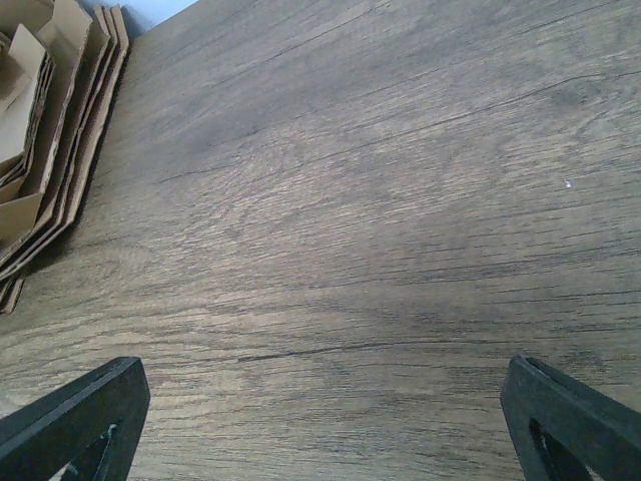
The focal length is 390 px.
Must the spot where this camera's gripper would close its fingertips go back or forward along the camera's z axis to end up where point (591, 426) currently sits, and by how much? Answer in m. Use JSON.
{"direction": "back", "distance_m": 0.030}

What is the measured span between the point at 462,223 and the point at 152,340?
0.604ft

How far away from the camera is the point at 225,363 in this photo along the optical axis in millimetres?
198

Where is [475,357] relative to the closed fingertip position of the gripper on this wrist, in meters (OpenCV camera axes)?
(0.057, 0.009, 0.051)

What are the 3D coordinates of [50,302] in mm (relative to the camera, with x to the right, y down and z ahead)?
(-209, 48, 301)

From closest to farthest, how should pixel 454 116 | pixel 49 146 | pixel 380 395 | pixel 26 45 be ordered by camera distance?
pixel 380 395 → pixel 454 116 → pixel 49 146 → pixel 26 45

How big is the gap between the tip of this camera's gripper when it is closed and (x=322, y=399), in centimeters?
7.9

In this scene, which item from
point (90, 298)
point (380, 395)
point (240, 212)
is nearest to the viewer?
point (380, 395)

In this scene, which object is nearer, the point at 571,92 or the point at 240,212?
the point at 571,92

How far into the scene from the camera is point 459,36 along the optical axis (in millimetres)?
222

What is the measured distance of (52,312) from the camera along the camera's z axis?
0.294m

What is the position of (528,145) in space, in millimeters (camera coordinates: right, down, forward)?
(94, -42, 173)

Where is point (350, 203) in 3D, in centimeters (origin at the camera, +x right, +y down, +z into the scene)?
(1.7, -1.9, 20.6)

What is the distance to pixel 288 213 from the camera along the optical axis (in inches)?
8.79

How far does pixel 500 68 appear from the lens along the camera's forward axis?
19.9 centimetres

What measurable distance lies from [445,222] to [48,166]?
1.090 ft

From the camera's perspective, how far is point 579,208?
0.151 m

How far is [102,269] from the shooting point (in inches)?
11.32

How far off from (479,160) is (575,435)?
136 millimetres

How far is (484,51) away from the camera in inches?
8.21

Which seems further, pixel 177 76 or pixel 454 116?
pixel 177 76

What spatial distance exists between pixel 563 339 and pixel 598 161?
0.244 ft

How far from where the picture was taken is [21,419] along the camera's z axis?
0.063 metres

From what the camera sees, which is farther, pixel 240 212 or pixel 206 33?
pixel 206 33

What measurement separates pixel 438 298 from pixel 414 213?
0.142 feet

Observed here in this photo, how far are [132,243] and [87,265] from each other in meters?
0.049

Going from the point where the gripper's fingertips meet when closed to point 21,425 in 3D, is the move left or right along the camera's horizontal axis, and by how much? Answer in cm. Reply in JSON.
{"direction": "left", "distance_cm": 4.8}
